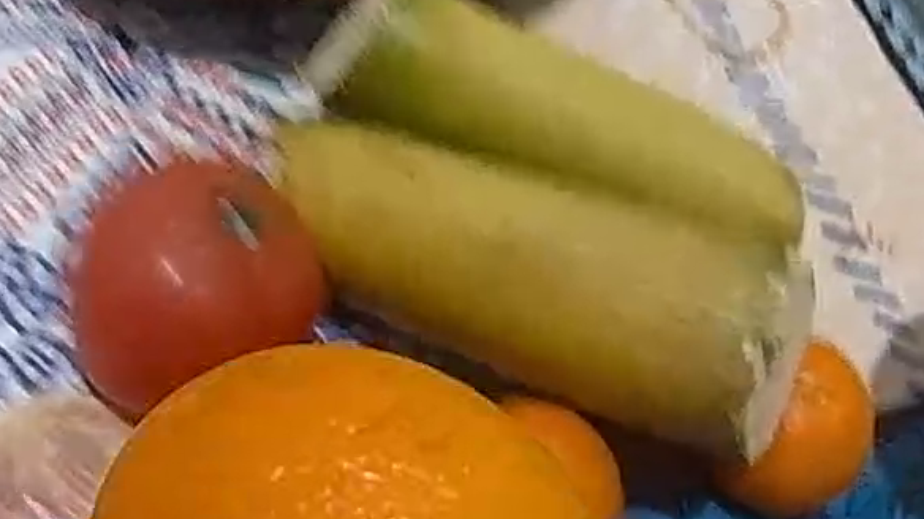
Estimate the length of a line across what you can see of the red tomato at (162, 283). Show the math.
Real size ≈ 4.4 cm
Edges: (72, 326), (298, 220)
Apparent size = √((298 - 72)² + (326 - 220)²) = 250 px
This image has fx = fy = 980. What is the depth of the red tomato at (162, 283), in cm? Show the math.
Depth = focal length · real size / apparent size = 980 · 4.4 / 250 = 17.2 cm
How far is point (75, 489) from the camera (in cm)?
16.4
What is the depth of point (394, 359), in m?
0.10
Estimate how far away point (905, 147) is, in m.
0.26
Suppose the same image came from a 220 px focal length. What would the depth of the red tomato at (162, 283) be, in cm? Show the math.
Depth = focal length · real size / apparent size = 220 · 4.4 / 250 = 3.9 cm
